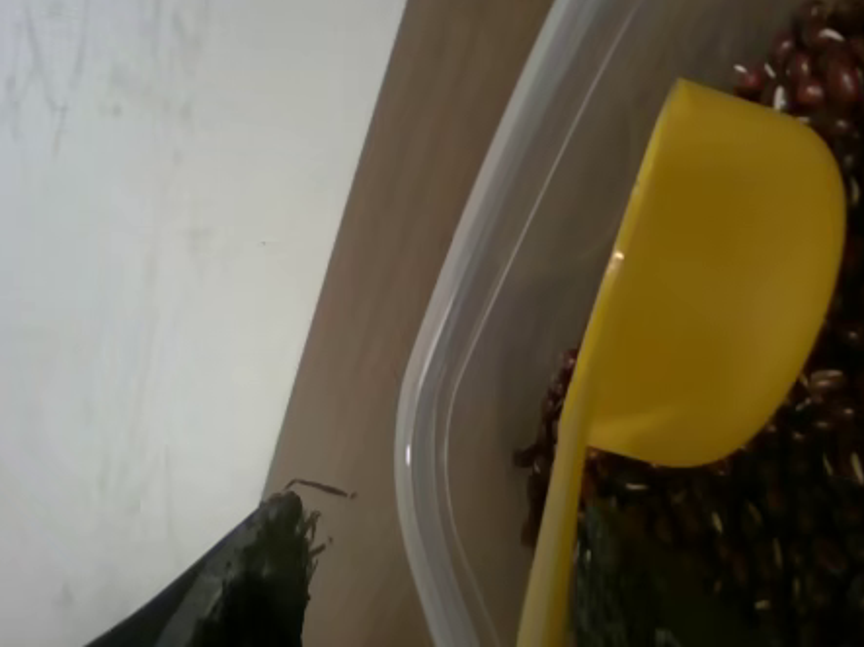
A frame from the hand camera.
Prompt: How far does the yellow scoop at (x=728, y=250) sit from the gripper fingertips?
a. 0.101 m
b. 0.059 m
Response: b

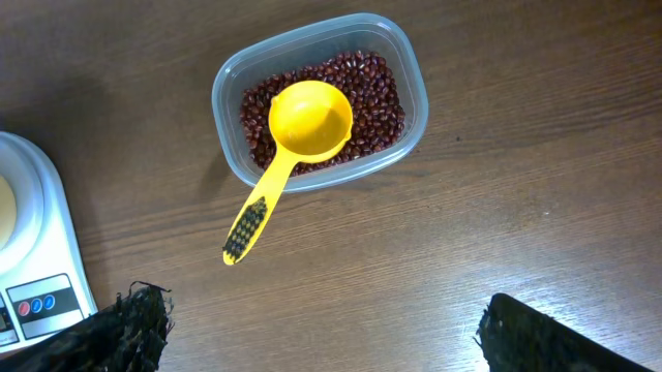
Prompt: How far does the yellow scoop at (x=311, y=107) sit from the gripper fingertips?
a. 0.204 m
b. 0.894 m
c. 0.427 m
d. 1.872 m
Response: a

